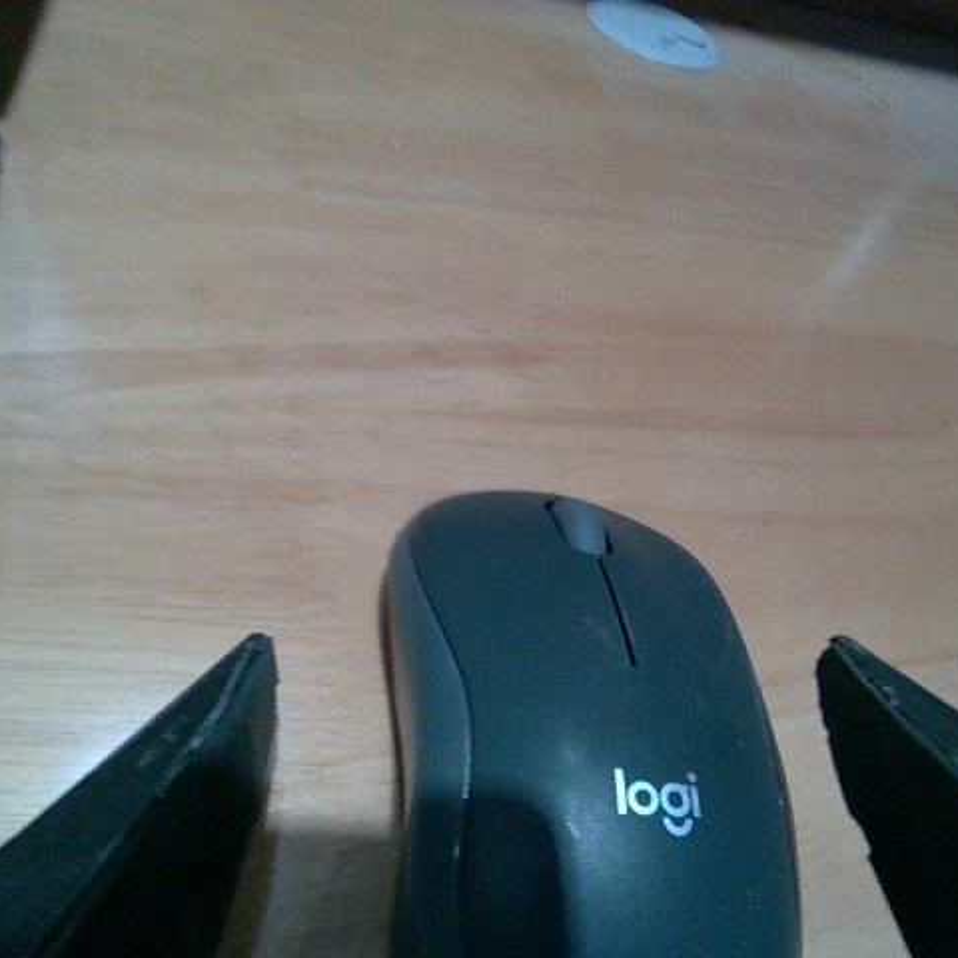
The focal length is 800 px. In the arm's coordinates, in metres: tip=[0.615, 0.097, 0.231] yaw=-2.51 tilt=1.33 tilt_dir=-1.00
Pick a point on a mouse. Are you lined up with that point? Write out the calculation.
Mouse: at (585, 741)
Spot straight below the gripper: (510, 717)
Error right in the picture ≈ 0.010 m
Error up in the picture ≈ -0.003 m
Picture right, in the arm's axes = (cos(yaw), sin(yaw)) = (cos(-2.51), sin(-2.51)) = (-0.807, -0.590)
Picture up, in the arm's axes = (-sin(yaw), cos(yaw)) = (0.590, -0.807)
Move = error right × picture right + error up × picture up = 0.010 × (-0.807, -0.590) + (-0.003) × (0.590, -0.807) = (-0.010, -0.003) m
New position = tip + move = (0.615, 0.097) + (-0.010, -0.003) = (0.605, 0.094) m
Length of the move = √((-0.010)² + (-0.003)²) = 0.010 m
Lined up (within 0.02 m)? 0.010 < 0.02, so yes
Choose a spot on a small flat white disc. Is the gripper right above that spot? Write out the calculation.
Small flat white disc: at (655, 30)
Spot straight below the gripper: (510, 717)
Error right in the picture ≈ 0.083 m
Error up in the picture ≈ 0.386 m
Picture right, in the arm's axes = (cos(yaw), sin(yaw)) = (cos(-2.51), sin(-2.51)) = (-0.807, -0.590)
Picture up, in the arm's axes = (-sin(yaw), cos(yaw)) = (0.590, -0.807)
Move = error right × picture right + error up × picture up = 0.083 × (-0.807, -0.590) + 0.386 × (0.590, -0.807) = (0.161, -0.360) m
New position = tip + move = (0.615, 0.097) + (0.161, -0.360) = (0.776, -0.263) m
Length of the move = √(0.161² + (-0.360)²) = 0.394 m
Lined up (within 0.02 m)? 0.394 ≥ 0.02, so no
